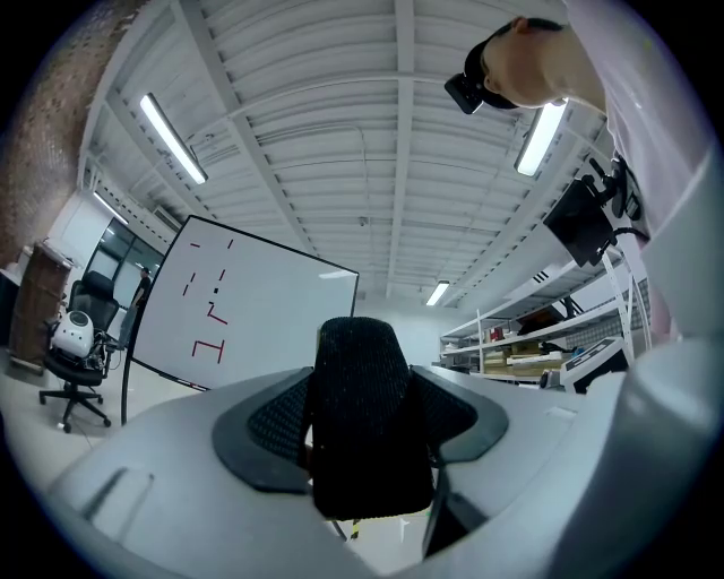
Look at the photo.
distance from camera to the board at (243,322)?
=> About 79.2cm.
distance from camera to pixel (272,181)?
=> About 179.2cm.
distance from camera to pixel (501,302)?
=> About 332.2cm.
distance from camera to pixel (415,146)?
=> About 134.2cm.
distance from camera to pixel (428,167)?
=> About 152.6cm.
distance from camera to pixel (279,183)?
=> About 193.5cm.
